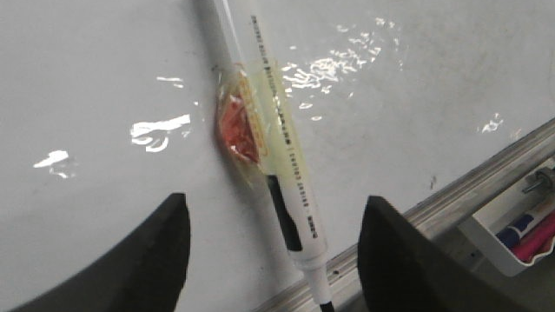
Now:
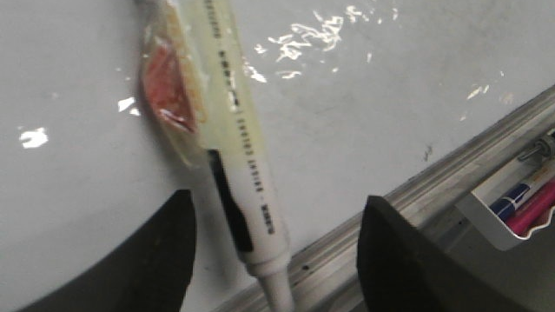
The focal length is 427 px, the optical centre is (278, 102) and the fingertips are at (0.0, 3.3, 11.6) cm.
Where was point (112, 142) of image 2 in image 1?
[196, 169]
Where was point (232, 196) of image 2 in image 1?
[286, 209]
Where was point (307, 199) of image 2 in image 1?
[336, 217]
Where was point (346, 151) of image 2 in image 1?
[365, 179]
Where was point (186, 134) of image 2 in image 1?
[251, 164]
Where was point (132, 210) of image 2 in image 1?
[210, 220]
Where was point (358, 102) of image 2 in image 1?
[373, 140]
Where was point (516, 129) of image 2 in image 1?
[509, 163]
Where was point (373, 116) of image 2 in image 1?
[386, 151]
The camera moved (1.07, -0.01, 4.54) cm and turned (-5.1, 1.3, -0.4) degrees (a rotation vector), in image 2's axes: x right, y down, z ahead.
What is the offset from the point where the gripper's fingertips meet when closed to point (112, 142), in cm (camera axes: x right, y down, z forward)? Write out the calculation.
In image 1: (196, 169)
Lens distortion: small
With the camera's turn undone = (196, 169) rotated by (5.1, -1.3, 0.4) degrees = (186, 130)
Shift in x = 186 − 112 = 74 px
Pixels from centre = 186 − 278 = -92 px
Depth = (focal length × move right − pixels from centre × move ahead) / shift = (427 × 1.07 − (-92) × 4.54) / 74 = (456.89 − (-417.68)) / 74 = 874.57 / 74 = 11.8 cm
Right of the camera = (x − centre x) × depth / focal length = (112 − 278) × 11.8 / 427 = -4.6 cm
Down from the camera = (y − centre y) × depth / focal length = (142 − 102) × 11.8 / 427 = 1.1 cm
From the fingertips = (right, down, depth) − fingertips = (-4.6, 1.1, 11.8) − (0.0, 3.3, 11.6) = (-4.6, -2.2, 0.2) cm
Is that point where the fingertips would close? no
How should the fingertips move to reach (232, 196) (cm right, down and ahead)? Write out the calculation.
In image 1: (286, 209)
Lens distortion: small
With the camera's turn undone = (286, 209) rotated by (5.1, -1.3, 0.4) degrees = (276, 169)
Shift in x = 276 − 232 = 44 px
Pixels from centre = 276 − 278 = -2 px
Depth = (focal length × move right − pixels from centre × move ahead) / shift = (427 × 1.07 − (-2) × 4.54) / 44 = (456.89 − (-9.08)) / 44 = 465.97 / 44 = 10.6 cm
Right of the camera = (x − centre x) × depth / focal length = (232 − 278) × 10.6 / 427 = -1.1 cm
Down from the camera = (y − centre y) × depth / focal length = (196 − 102) × 10.6 / 427 = 2.3 cm
From the fingertips = (right, down, depth) − fingertips = (-1.1, 2.3, 10.6) − (0.0, 3.3, 11.6) = (-1.1, -1.0, -1.0) cm
Is that point where the fingertips would close? maybe
